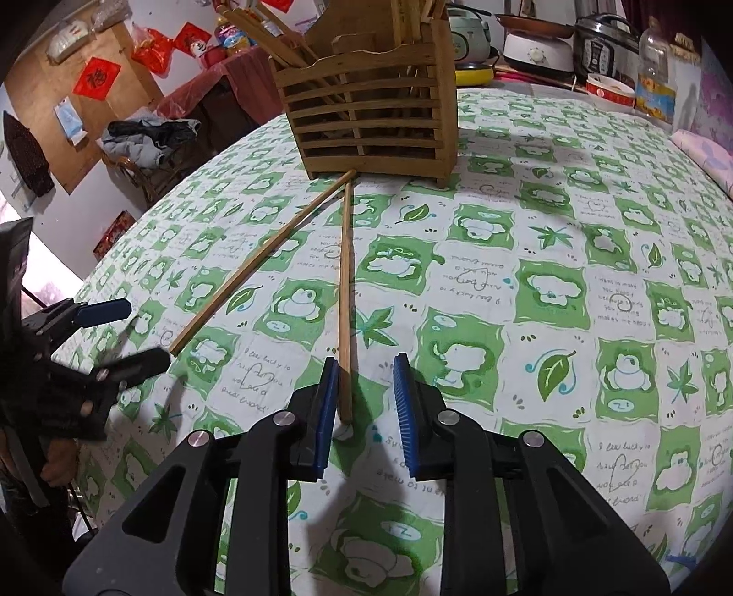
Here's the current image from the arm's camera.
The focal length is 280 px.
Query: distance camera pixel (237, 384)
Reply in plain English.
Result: 13.5 cm from the camera.
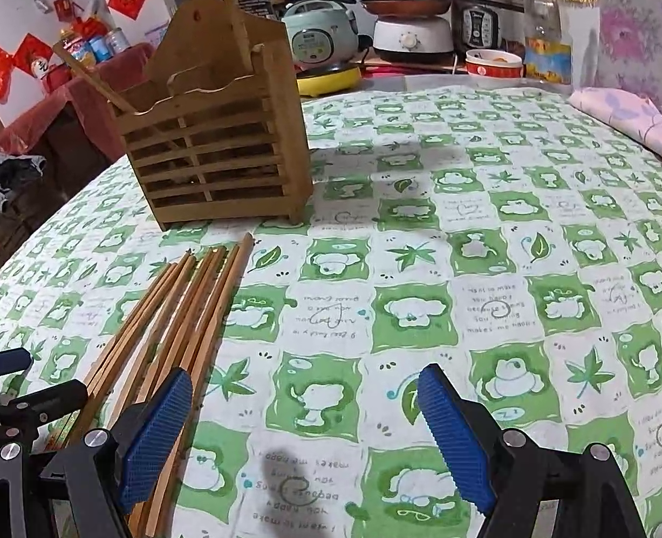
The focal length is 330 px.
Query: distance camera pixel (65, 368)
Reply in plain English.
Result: 17.0 cm from the camera.
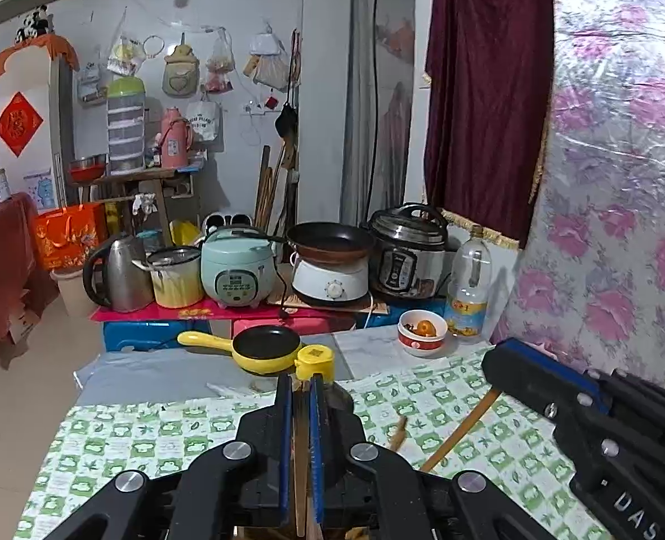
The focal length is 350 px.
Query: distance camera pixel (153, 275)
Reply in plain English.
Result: 89.6 cm from the camera.
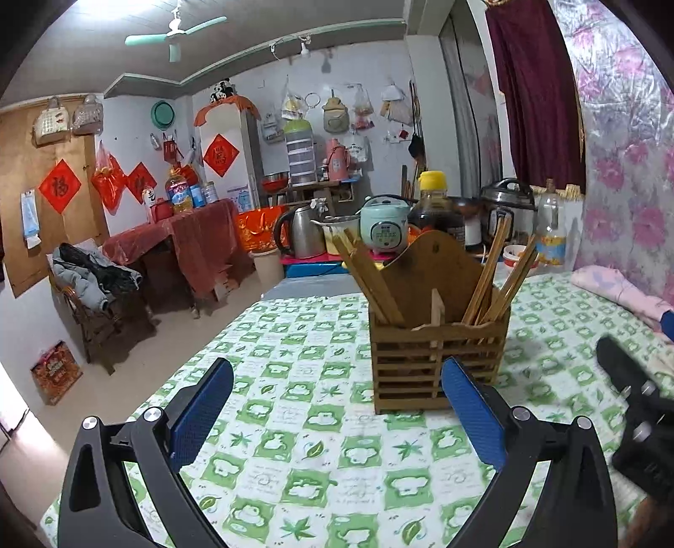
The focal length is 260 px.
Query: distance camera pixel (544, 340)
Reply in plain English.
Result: 33.3 cm from the camera.
